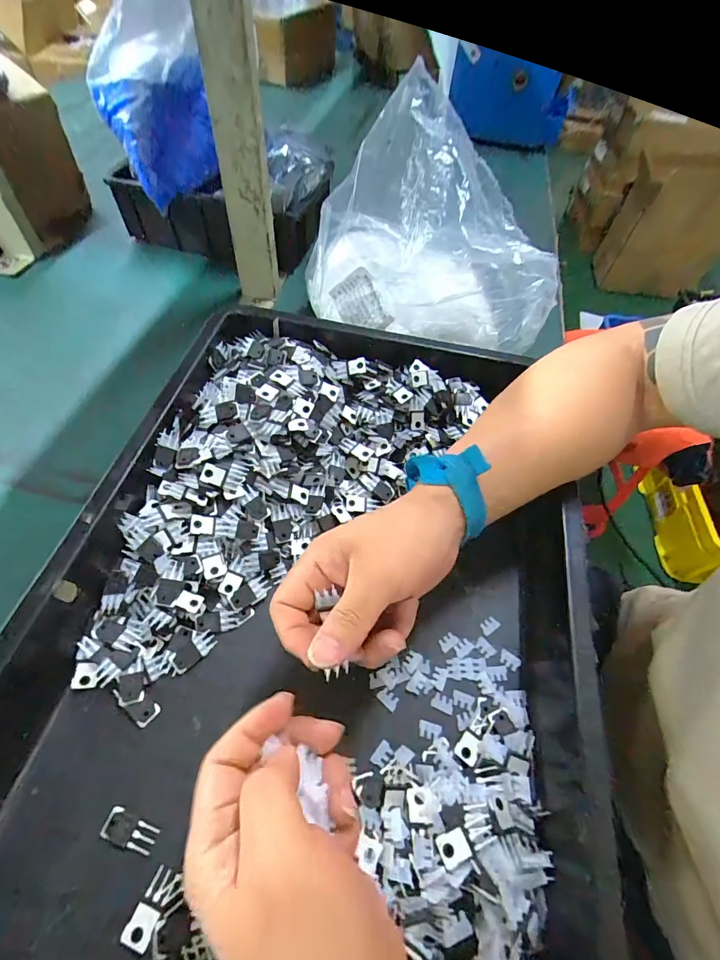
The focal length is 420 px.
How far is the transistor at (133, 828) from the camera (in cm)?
26.0
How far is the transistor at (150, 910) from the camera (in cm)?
24.1
